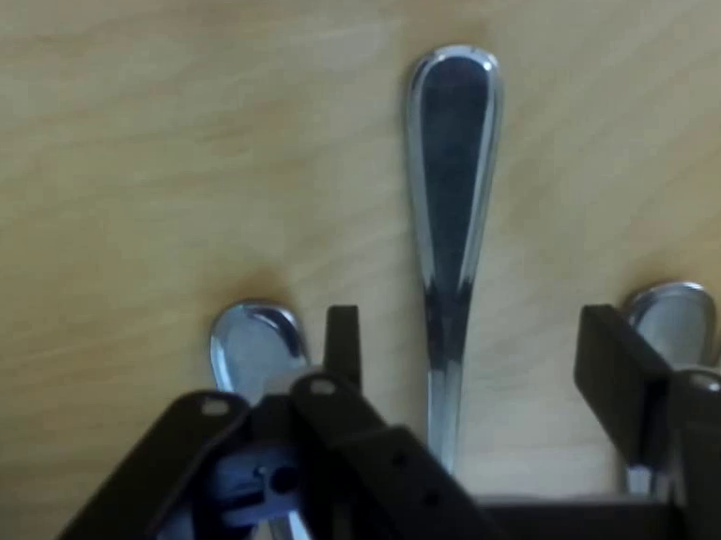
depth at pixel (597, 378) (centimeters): 15.8
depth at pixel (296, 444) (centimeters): 11.6
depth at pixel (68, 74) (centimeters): 16.5
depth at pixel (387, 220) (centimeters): 17.5
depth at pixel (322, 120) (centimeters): 16.9
